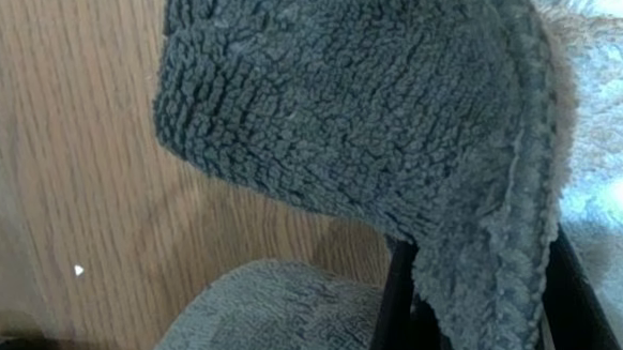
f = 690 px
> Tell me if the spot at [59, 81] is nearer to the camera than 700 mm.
Yes
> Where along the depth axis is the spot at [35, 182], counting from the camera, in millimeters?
540 mm
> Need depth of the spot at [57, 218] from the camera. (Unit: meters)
0.547 m
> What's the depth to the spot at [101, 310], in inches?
22.4 in
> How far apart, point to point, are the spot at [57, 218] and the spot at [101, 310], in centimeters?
8.1 cm
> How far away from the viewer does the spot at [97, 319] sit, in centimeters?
57.3 cm
